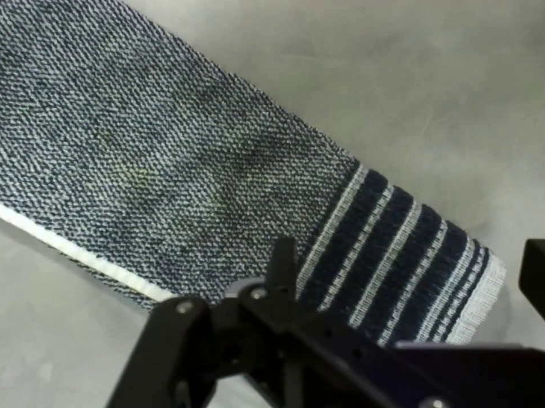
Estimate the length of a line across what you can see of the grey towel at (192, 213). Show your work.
Real size ≈ 13.8 cm
Edge pixels: (139, 302), (265, 96)
Size in the image = √((265 - 139)² + (302 - 96)²) = 241 px
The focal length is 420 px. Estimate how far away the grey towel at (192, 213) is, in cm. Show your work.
Distance from the camera = focal length × real size / size in the image = 420 × 13.8 / 241 = 24.0 cm
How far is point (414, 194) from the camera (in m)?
0.269
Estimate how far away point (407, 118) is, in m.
0.274
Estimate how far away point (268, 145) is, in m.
0.246
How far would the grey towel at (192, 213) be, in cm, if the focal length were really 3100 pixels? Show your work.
Distance from the camera = focal length × real size / size in the image = 3100 × 13.8 / 241 = 177.5 cm
